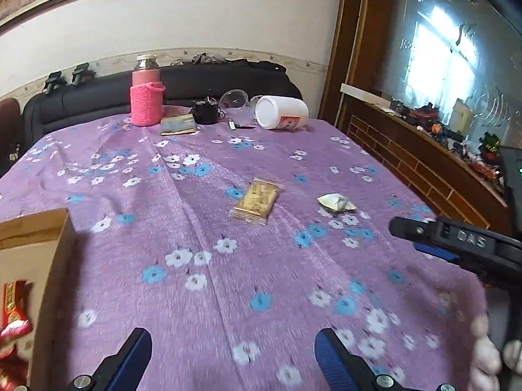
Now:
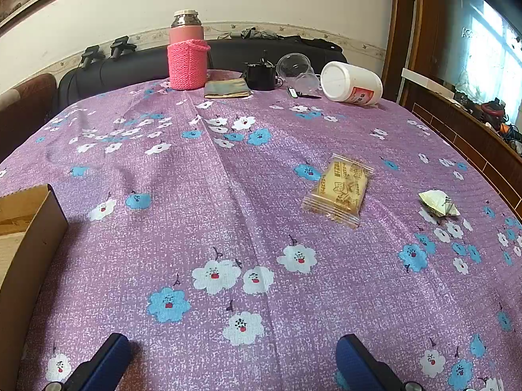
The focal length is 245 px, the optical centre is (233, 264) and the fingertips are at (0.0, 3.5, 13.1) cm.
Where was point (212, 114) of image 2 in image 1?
[168, 152]
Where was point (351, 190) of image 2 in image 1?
[262, 202]
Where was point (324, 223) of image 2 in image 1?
[243, 224]
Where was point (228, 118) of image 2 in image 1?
[180, 155]
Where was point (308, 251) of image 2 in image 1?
[232, 241]
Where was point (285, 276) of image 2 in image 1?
[217, 255]
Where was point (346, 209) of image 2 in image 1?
[257, 215]
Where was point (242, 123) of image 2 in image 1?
[190, 159]
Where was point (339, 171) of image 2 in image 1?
[256, 190]
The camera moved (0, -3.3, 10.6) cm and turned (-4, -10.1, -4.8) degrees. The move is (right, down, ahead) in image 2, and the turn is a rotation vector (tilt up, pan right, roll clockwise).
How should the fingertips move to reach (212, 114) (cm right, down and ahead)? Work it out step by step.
Same point in image 1: (168, 152)
Lens distortion: too large to triangulate
Depth ≈ 26.6 cm
Right of the camera ≈ -2.7 cm
Down from the camera ≈ -19.1 cm
From the fingertips = (right, down, depth) − fingertips = (-2.7, -19.1, 26.6) − (0.0, 3.5, 13.1) = (-2.7, -22.6, 13.5) cm
Between the fingers? no
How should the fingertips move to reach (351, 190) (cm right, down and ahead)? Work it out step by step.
Same point in image 1: (262, 202)
Lens distortion: too large to triangulate
Depth ≈ 17.3 cm
Right of the camera ≈ 9.4 cm
Down from the camera ≈ -6.0 cm
From the fingertips = (right, down, depth) − fingertips = (9.4, -6.0, 17.3) − (0.0, 3.5, 13.1) = (9.4, -9.5, 4.2) cm
Between the fingers? no
